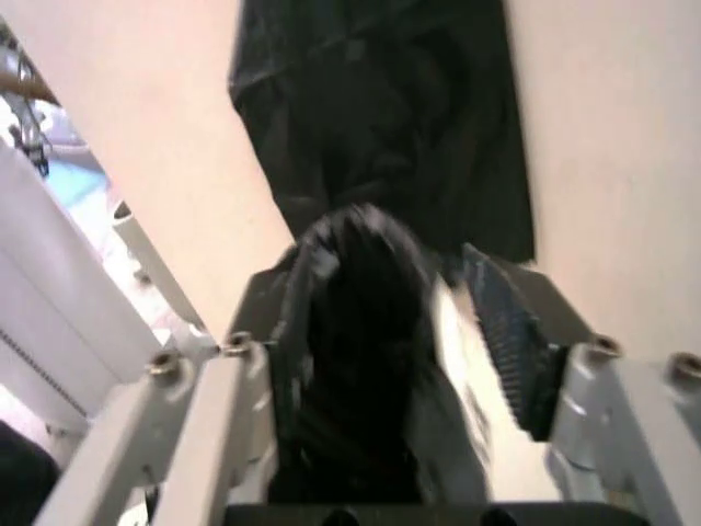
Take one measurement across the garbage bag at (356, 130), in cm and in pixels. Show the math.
Physical size: about 30.7 cm
Endpoints: (248, 130), (519, 130)
Apparent size = 519 - 248 = 271 px
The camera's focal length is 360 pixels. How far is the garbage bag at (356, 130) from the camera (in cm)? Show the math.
Depth = focal length * physical size / apparent size = 360 * 30.7 / 271 = 40.8 cm
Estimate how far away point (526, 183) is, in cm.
36.8
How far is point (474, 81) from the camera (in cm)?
33.7
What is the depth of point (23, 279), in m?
1.004
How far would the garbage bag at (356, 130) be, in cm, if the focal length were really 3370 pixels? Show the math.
Depth = focal length * physical size / apparent size = 3370 * 30.7 / 271 = 381.8 cm
